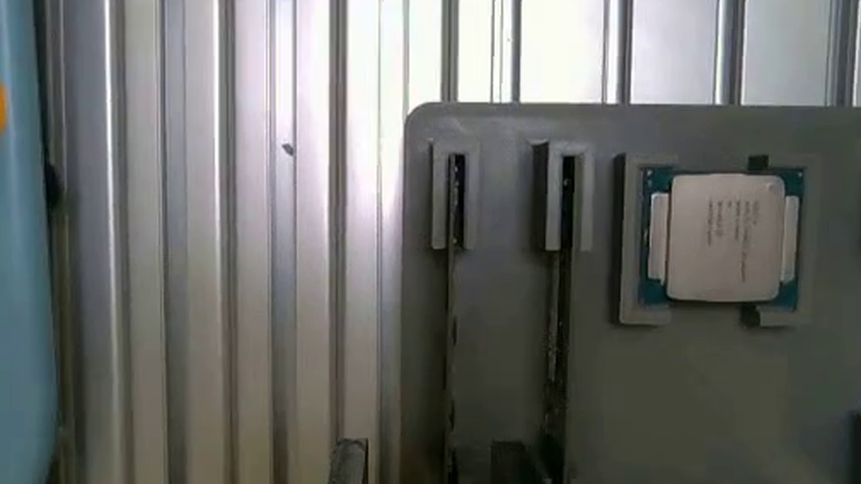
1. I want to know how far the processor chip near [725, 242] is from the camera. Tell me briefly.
Measured from the camera, the processor chip near [725, 242] is 22.1 centimeters away.
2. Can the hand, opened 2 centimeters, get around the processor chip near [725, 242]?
no
